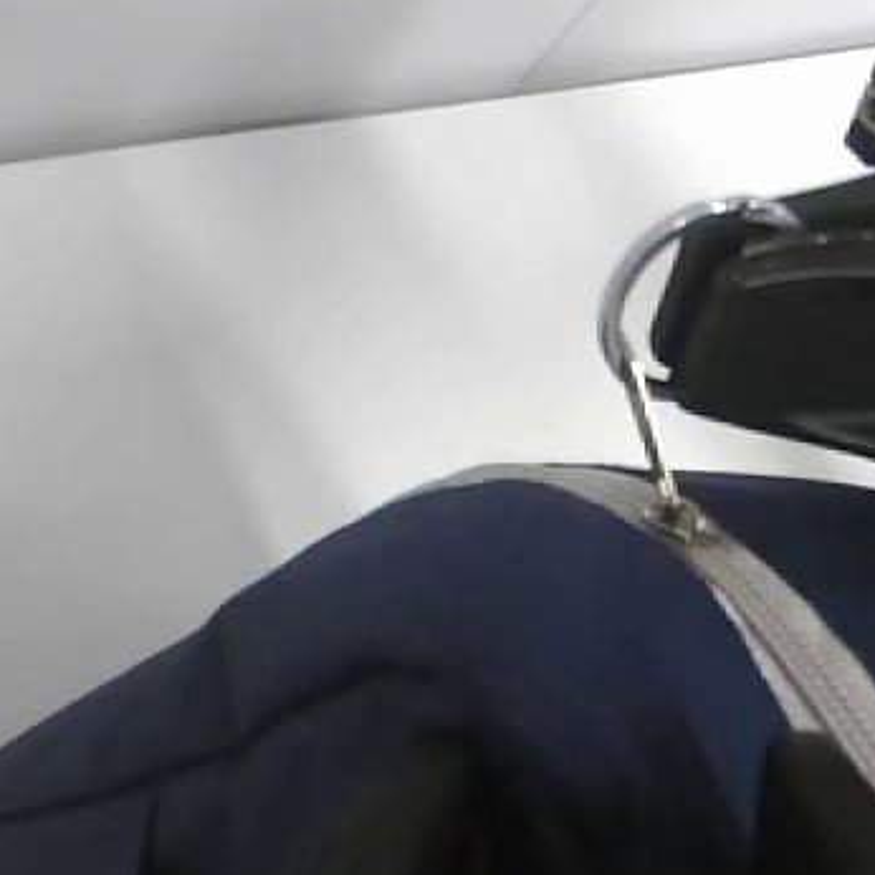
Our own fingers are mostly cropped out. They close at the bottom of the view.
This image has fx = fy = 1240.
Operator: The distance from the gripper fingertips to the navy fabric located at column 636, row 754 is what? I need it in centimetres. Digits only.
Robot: 1.7
